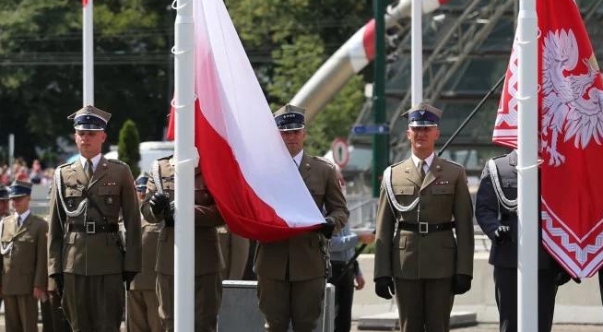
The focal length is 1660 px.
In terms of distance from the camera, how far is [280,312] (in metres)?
10.2

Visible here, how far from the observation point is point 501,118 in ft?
33.0

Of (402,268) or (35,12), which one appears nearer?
(402,268)

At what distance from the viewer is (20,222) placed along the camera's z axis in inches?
617

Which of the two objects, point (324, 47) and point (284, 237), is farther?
point (324, 47)

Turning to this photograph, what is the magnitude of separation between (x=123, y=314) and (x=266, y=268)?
1.29 m

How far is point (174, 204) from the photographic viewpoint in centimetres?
999

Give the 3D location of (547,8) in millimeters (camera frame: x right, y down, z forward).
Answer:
(1480, -947, 9983)

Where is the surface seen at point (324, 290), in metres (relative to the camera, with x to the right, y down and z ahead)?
(0.14, 0.77, 10.28)

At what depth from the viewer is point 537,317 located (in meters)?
9.52

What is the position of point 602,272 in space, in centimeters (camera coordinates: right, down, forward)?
(183, 65, 1014)

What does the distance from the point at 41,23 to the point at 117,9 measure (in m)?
4.01

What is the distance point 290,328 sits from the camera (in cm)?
1069

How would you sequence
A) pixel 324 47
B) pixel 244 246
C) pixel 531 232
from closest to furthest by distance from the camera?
pixel 531 232
pixel 244 246
pixel 324 47

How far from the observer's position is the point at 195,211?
10319mm

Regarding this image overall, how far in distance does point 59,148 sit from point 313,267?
67.3 metres

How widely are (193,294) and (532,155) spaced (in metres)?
2.15

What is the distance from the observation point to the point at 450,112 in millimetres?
54263

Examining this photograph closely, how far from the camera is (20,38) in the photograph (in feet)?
225

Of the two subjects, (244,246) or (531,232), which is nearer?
(531,232)

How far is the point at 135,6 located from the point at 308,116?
2166 centimetres

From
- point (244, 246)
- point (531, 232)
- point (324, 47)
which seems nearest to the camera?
point (531, 232)

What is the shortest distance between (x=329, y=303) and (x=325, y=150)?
40.4 metres
